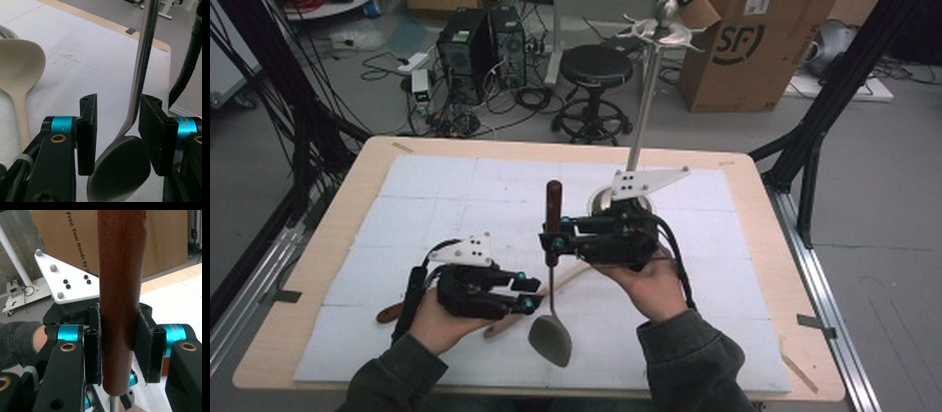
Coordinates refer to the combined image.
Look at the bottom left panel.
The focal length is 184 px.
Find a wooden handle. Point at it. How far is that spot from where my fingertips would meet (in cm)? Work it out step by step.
Where the fingertips would meet: pixel (112, 321), depth: about 11.2 cm
Wooden handle: pixel (121, 294), depth: about 8.4 cm
Ahead = object depth - fingertip depth = 8.4 - 11.2 = -2.8 cm
Right of the fingertips: about 0.2 cm
Down from the fingertips: about -1.4 cm
Total distance = sqrt(ahead^2 + right^2 + down^2) = sqrt((-2.8)^2 + 0.2^2 + (-1.4)^2) = 3.1 cm
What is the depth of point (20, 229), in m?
2.312
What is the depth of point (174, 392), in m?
0.070
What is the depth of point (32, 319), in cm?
196.8
